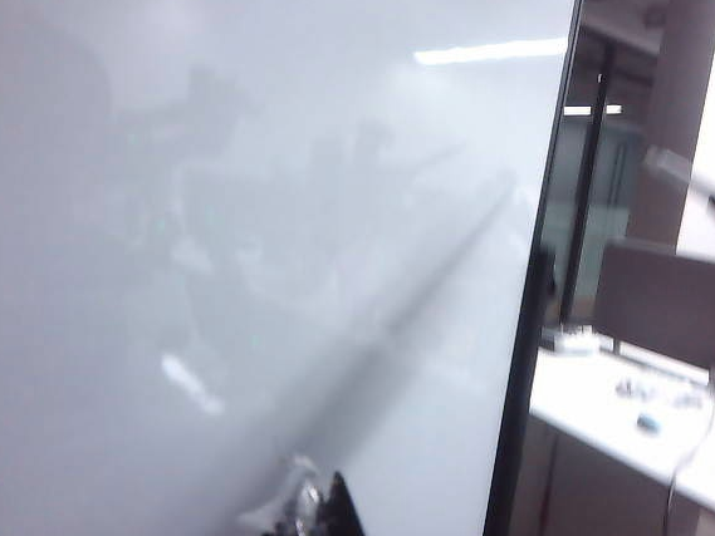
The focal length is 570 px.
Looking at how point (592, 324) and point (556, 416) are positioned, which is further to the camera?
point (592, 324)

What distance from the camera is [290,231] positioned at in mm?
494

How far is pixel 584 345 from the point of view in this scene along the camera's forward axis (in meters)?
1.786

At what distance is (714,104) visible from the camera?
213.0 cm

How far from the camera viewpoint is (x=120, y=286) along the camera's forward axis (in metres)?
0.414

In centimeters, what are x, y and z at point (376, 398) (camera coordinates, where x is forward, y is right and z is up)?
(60.6, 2.0, -13.9)

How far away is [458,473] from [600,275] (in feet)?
4.815

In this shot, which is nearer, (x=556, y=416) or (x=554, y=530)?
(x=556, y=416)

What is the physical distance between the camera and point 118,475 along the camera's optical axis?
1.481ft

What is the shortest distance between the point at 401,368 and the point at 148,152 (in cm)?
34.6

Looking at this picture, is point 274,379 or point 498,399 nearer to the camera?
point 274,379

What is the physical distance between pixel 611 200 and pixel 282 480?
3017 mm

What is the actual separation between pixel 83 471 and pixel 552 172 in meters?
0.587

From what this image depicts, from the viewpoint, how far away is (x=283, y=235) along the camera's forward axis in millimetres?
490

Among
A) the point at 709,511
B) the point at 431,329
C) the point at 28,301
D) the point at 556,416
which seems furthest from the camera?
the point at 556,416

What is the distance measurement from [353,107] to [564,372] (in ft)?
4.258

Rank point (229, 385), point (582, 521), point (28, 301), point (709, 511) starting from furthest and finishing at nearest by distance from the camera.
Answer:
point (582, 521), point (709, 511), point (229, 385), point (28, 301)

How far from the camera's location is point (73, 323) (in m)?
0.400

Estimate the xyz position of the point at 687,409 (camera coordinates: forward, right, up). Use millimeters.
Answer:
(1382, 811, -349)

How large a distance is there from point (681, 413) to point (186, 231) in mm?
1350

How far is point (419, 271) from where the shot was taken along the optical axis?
1.983 feet

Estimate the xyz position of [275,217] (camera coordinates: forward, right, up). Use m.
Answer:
(0.482, -0.069, 0.042)

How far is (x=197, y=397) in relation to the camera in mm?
476
